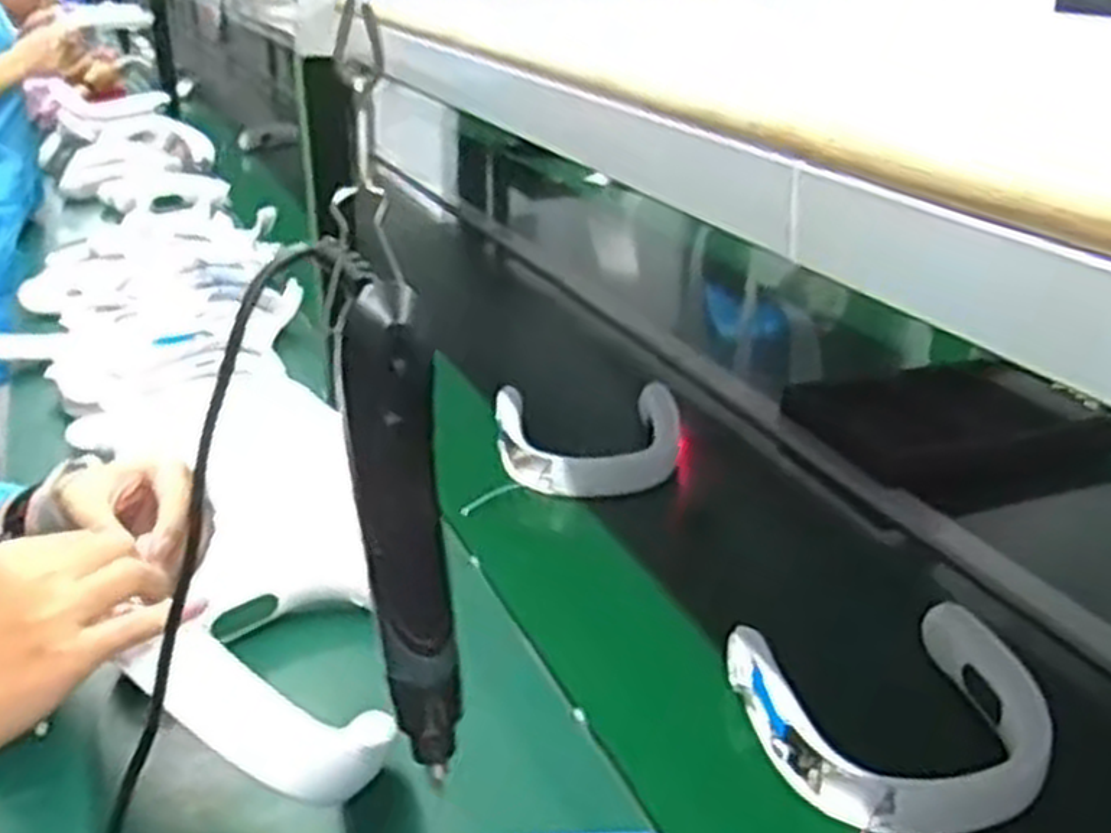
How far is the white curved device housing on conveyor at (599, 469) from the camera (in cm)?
127.9
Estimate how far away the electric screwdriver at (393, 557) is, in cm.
46.9
